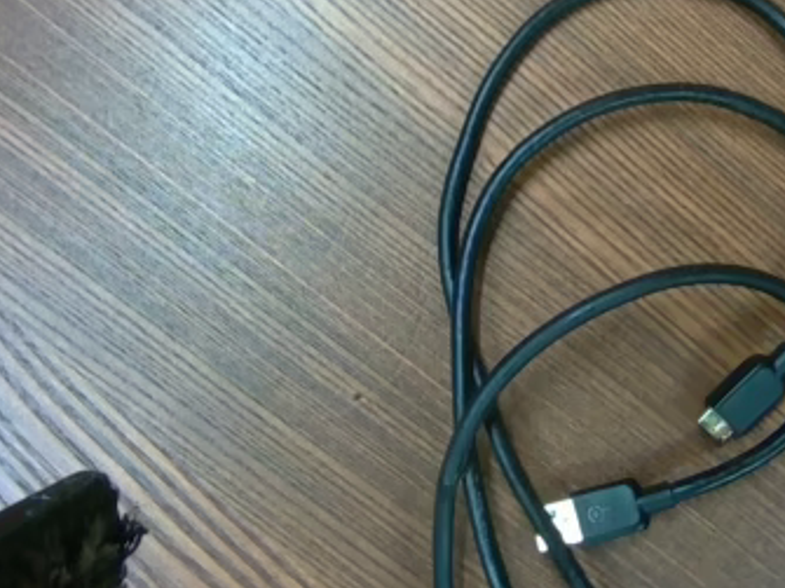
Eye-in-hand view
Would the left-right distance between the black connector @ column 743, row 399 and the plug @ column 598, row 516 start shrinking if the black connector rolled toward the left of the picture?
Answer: yes
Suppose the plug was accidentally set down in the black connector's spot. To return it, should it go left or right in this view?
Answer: left
